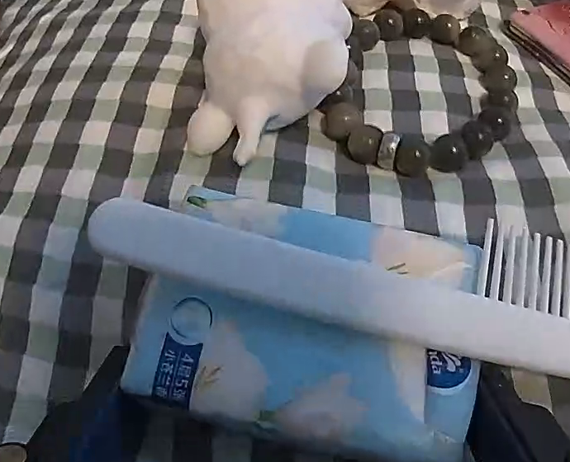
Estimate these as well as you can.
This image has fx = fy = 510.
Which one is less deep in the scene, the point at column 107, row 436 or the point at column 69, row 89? The point at column 107, row 436
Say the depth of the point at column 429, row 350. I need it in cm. Approx. 9.6 cm
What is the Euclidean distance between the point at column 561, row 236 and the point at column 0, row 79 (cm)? Approx. 21.6 cm
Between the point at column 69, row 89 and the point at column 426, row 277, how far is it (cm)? Approx. 14.4 cm
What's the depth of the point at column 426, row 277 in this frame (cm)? Approx. 10.6 cm
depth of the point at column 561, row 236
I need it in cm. Approx. 13.0 cm
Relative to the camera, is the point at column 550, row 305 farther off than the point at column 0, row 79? No
